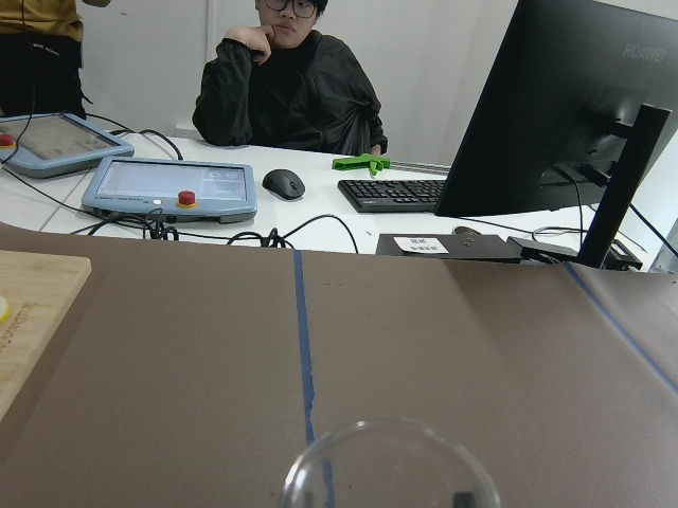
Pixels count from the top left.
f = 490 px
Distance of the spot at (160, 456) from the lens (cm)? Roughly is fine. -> The camera is 36 centimeters from the spot at (160, 456).
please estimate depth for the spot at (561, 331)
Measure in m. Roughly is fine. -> It's about 0.59 meters away.
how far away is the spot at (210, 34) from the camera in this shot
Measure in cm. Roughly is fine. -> Around 223 centimeters.
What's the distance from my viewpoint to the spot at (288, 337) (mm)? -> Looks like 501 millimeters.
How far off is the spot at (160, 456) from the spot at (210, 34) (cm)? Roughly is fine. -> It comes to 223 centimeters.
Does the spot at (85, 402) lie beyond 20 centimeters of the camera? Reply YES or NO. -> YES
